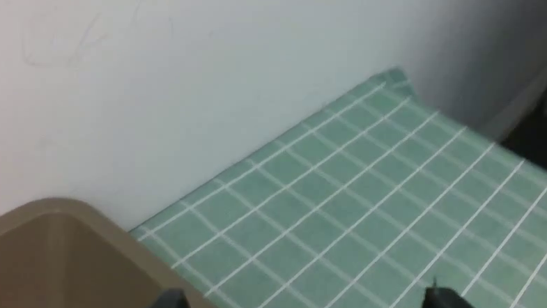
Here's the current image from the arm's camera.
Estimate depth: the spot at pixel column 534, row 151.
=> 189.0 centimetres.
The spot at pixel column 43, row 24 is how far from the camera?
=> 36.4 centimetres.
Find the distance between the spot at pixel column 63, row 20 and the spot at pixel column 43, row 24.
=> 1.3 centimetres.
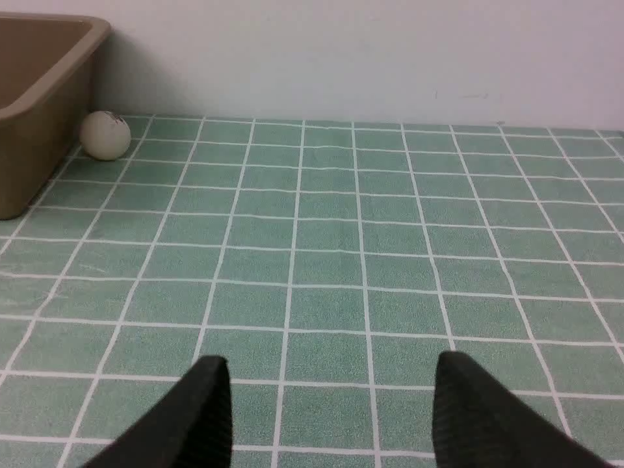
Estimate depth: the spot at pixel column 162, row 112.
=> 58.1 centimetres.
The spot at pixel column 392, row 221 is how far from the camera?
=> 44.1 centimetres.
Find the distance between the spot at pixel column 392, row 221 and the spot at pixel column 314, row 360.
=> 15.5 centimetres.
